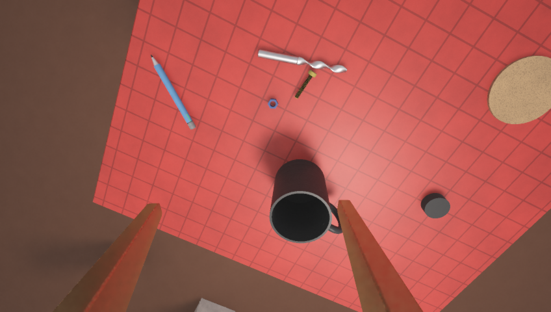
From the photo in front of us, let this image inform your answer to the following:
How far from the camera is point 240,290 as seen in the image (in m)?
1.660

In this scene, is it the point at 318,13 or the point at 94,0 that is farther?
the point at 94,0

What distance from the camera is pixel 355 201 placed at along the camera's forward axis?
0.448 meters

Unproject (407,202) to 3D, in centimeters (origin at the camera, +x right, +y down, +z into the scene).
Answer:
(21.1, 7.4, 44.2)

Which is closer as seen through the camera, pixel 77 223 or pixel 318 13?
pixel 318 13

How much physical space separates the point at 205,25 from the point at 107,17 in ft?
3.394

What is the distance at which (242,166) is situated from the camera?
1.438 ft

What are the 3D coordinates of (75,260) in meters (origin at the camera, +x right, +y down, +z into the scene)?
(-1.201, 0.631, 1.663)

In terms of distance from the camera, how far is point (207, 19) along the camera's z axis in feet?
1.178

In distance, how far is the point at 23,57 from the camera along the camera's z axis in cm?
120.7

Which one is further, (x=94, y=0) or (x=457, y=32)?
(x=94, y=0)

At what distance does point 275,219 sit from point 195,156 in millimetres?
163

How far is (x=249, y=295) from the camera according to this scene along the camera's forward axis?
5.482ft

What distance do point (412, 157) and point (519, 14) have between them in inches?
8.25

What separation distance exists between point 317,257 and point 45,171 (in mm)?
1572

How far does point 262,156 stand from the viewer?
0.429m

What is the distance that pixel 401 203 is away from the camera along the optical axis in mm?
443

